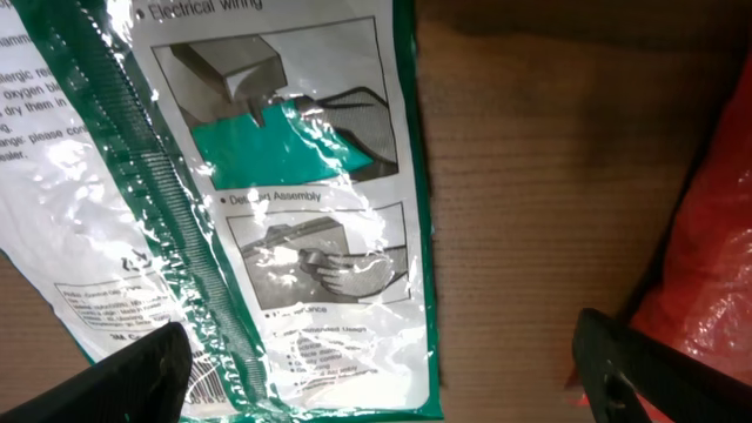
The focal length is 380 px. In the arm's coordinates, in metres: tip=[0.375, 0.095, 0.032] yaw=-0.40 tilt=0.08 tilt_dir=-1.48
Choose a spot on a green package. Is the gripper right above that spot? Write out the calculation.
Green package: pixel (294, 176)
Where the gripper would land: (368, 275)
Gap right in the picture: about -0.020 m
Gap up in the picture: about 0.036 m
Picture right, in the arm's axes = (cos(yaw), sin(yaw)) = (cos(-0.40), sin(-0.40)) = (0.921, -0.389)
Picture up, in the arm's axes = (-sin(yaw), cos(yaw)) = (0.389, 0.921)
Move = gap right * picture right + gap up * picture up = -0.020 * (0.921, -0.389) + 0.036 * (0.389, 0.921) = (-0.004, 0.041) m
Goal = tip + move = (0.375, 0.095) + (-0.004, 0.041) = (0.371, 0.136) m
Length of the move = sqrt((-0.004)^2 + 0.041^2) = 0.041 m
Lined up (within 0.02 m)? 0.041 >= 0.02, so no
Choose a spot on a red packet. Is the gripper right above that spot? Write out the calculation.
Red packet: pixel (705, 235)
Where the gripper would land: (368, 275)
Gap right in the picture: about 0.098 m
Gap up in the picture: about 0.017 m
Picture right, in the arm's axes = (cos(yaw), sin(yaw)) = (cos(-0.40), sin(-0.40)) = (0.921, -0.389)
Picture up, in the arm's axes = (-sin(yaw), cos(yaw)) = (0.389, 0.921)
Move = gap right * picture right + gap up * picture up = 0.098 * (0.921, -0.389) + 0.017 * (0.389, 0.921) = (0.097, -0.022) m
Goal = tip + move = (0.375, 0.095) + (0.097, -0.022) = (0.472, 0.073) m
Length of the move = sqrt(0.097^2 + (-0.022)^2) = 0.099 m
Lined up (within 0.02 m)? 0.099 >= 0.02, so no
